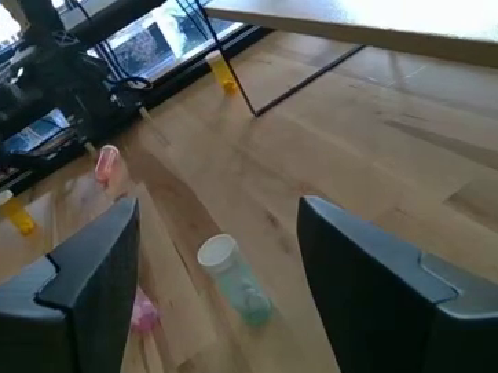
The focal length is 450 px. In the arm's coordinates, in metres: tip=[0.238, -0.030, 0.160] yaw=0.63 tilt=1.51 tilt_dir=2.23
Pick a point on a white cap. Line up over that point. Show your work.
White cap: pixel (219, 249)
Spot straight below the gripper: below the image
Offset right in the image ≈ -0.047 m
Offset up in the image ≈ 0.138 m
Image right, in the arm's axes = (cos(yaw), sin(yaw)) = (cos(0.63), sin(0.63)) = (0.808, 0.589)
Image up, in the arm's axes = (-sin(yaw), cos(yaw)) = (-0.589, 0.808)
Move = offset right × image right + offset up × image up = -0.047 × (0.808, 0.589) + 0.138 × (-0.589, 0.808) = (-0.119, 0.084) m
New position = tip + move = (0.238, -0.030) + (-0.119, 0.084) = (0.119, 0.054) m
Distance to move = √((-0.119)² + 0.084²) = 0.146 m
Lined up before the move (within 0.02 m)? 0.146 ≥ 0.02, so no
